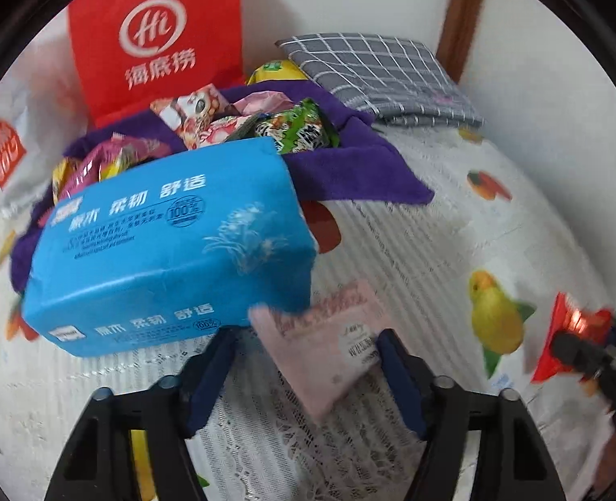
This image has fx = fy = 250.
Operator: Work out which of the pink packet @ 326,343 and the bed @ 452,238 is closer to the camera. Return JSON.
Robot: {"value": "pink packet"}
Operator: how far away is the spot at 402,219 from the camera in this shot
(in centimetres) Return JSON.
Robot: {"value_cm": 17.7}
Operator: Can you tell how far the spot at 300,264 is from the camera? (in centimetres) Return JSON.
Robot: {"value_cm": 9.3}
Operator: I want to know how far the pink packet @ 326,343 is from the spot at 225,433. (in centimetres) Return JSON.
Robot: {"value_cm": 6.6}
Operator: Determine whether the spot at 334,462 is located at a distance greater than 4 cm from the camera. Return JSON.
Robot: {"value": true}
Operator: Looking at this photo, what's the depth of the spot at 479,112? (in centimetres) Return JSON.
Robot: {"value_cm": 41.2}
